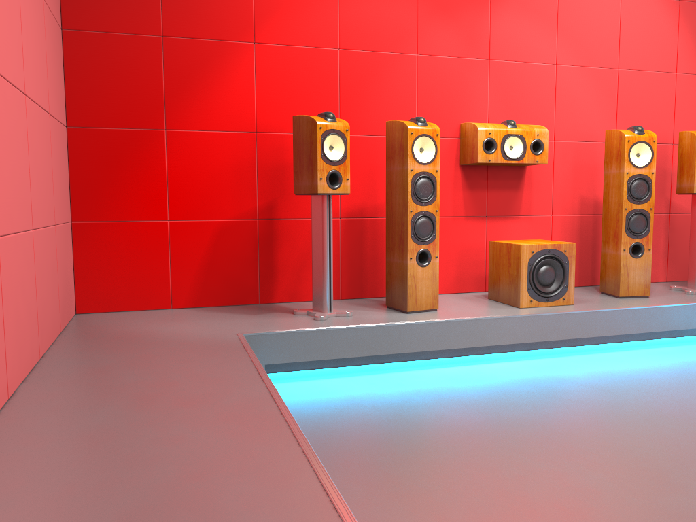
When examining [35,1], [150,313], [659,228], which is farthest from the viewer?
[659,228]

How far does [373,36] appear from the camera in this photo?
11.9 ft

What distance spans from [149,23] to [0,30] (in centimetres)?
145

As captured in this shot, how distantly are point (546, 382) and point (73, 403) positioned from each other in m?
2.04

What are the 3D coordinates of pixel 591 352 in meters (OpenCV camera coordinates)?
(1.37, 0.51, 3.39)

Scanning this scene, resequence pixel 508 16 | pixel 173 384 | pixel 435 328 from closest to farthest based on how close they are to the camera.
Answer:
1. pixel 173 384
2. pixel 435 328
3. pixel 508 16

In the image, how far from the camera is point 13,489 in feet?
4.17

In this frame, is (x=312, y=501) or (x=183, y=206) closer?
(x=312, y=501)

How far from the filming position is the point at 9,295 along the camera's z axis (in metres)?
1.90

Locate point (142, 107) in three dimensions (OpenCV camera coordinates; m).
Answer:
(-1.12, -0.84, 3.28)

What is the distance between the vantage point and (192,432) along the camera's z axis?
1.58 metres

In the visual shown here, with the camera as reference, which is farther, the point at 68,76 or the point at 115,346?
the point at 68,76

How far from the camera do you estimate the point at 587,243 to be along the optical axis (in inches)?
165

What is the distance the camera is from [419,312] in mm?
3260

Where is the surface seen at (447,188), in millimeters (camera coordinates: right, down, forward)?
(636, -462, 3851)

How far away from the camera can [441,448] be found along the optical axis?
208 centimetres

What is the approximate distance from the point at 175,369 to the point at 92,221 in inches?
56.9

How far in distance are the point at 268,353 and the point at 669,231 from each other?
10.6ft

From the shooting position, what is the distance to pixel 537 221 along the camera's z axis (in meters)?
4.07

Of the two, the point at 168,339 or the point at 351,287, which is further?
the point at 351,287

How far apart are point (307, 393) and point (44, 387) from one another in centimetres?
110

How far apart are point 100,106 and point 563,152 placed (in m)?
2.91

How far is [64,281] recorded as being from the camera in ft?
9.64
